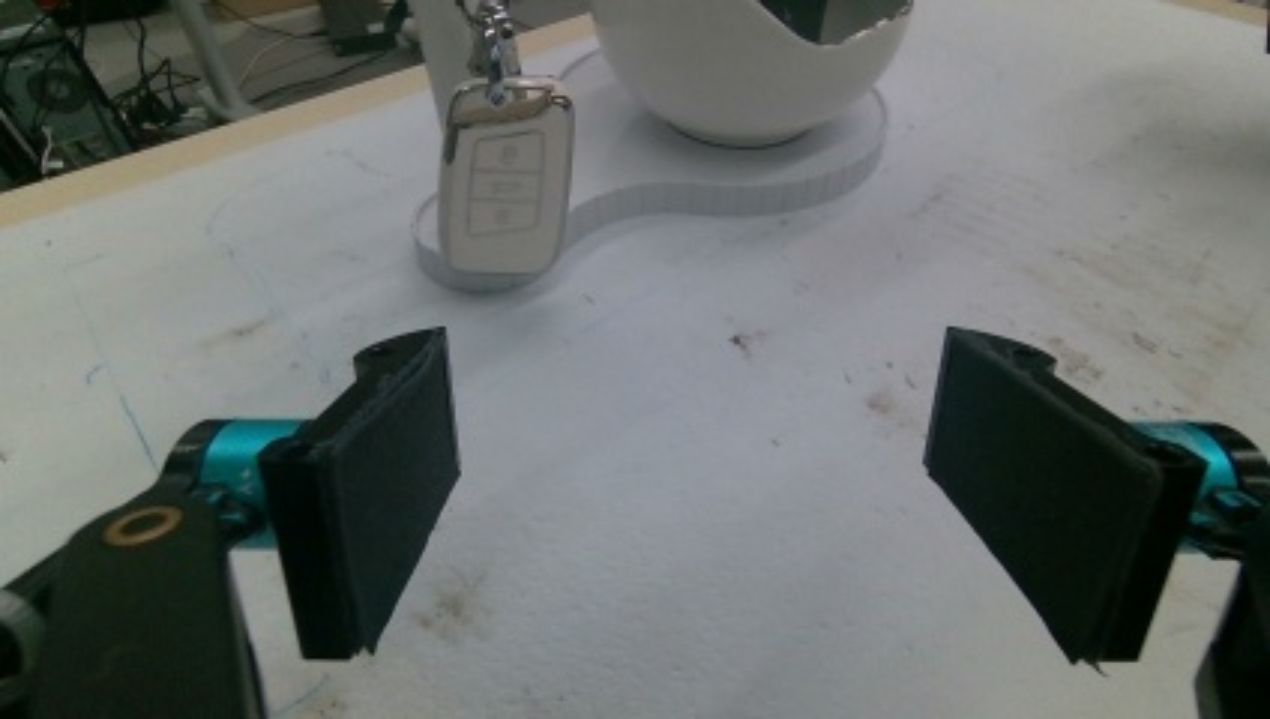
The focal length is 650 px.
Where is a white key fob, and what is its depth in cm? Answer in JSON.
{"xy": [510, 142], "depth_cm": 19.4}
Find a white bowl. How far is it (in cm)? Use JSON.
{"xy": [744, 82], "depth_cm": 24.3}
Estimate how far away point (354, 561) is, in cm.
7.2
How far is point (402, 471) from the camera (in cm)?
8.5
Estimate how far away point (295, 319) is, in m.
0.23
